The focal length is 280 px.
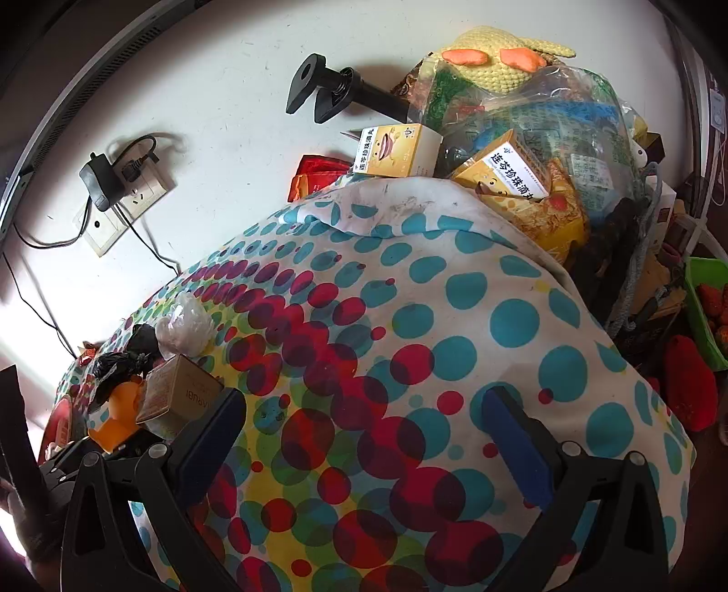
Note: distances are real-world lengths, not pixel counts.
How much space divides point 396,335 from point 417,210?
9.6 cm

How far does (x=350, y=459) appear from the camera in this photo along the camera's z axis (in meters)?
0.117

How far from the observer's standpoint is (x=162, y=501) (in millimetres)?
41

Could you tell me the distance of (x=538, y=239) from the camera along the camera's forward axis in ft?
0.517

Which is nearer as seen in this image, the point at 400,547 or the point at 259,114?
the point at 400,547

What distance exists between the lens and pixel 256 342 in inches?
7.60

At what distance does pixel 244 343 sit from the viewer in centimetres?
19.7

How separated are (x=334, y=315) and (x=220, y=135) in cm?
28.3

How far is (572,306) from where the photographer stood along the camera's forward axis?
0.110 meters

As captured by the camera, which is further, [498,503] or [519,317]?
[519,317]

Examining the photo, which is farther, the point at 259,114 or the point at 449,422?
the point at 259,114

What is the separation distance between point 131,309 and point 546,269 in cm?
55.8

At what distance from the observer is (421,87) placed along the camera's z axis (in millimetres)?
244

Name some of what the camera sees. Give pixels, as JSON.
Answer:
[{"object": "knitted yellow toy", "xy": [500, 58]}]

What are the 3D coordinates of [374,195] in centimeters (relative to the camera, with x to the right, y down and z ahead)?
(0.9, -9.3, 21.7)

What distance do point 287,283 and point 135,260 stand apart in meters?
0.307

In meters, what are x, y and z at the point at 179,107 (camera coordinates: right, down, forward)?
(-0.225, -0.247, 0.219)

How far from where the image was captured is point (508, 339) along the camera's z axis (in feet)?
0.381
